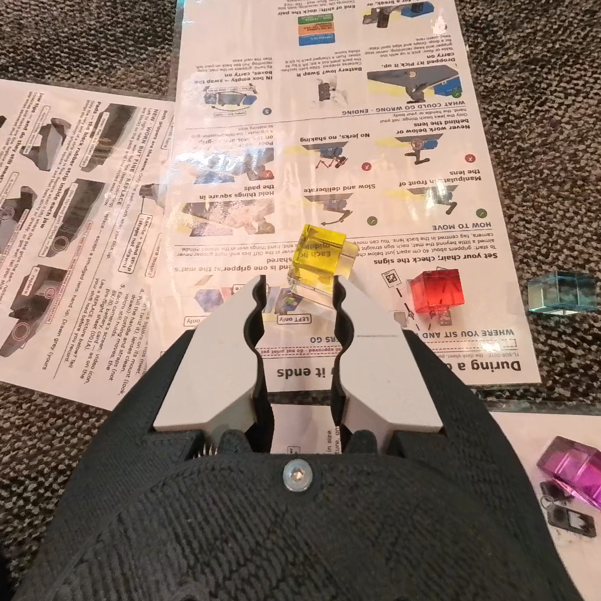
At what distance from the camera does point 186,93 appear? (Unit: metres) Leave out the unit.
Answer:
0.25
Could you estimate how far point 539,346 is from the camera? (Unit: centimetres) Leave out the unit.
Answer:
18
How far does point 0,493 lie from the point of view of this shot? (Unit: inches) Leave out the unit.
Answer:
7
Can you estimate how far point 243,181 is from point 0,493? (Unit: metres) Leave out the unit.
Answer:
0.30
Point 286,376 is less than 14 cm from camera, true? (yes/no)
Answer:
no
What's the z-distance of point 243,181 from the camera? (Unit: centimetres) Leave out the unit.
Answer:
23
